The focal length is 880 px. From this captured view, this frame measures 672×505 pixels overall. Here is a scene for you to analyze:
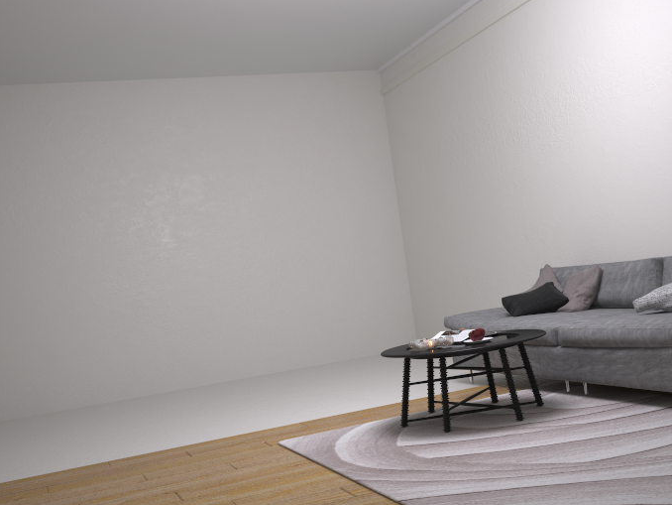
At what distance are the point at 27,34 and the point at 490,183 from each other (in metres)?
4.12

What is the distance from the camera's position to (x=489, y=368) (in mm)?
4756

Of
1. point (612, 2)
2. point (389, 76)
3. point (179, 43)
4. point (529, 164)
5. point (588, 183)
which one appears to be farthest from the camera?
point (389, 76)

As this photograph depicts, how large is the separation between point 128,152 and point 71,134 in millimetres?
561

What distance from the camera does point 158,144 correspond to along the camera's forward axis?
9256 mm

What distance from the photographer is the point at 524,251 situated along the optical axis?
7573mm

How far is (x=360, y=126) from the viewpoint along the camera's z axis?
9997mm

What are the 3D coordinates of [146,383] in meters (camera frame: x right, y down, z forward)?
(-1.92, 1.33, 9.04)

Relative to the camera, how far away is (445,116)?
8.70 m

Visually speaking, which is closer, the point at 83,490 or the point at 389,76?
the point at 83,490

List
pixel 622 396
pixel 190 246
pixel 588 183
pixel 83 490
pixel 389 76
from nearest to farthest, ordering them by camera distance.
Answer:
pixel 83 490
pixel 622 396
pixel 588 183
pixel 190 246
pixel 389 76

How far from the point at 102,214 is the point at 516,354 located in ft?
16.4

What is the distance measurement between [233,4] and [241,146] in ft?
8.13

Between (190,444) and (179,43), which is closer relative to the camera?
(190,444)

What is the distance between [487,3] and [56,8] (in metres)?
3.55

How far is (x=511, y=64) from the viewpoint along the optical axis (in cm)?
743

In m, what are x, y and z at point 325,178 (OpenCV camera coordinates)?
(-0.11, -0.82, 9.82)

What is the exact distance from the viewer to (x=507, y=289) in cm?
793

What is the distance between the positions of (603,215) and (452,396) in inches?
72.3

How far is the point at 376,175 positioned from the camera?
1001 cm

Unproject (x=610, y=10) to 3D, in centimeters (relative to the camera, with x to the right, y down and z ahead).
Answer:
(193, -171, 613)

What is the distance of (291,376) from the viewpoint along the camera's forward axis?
8832 mm

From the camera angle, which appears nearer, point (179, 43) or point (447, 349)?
point (447, 349)
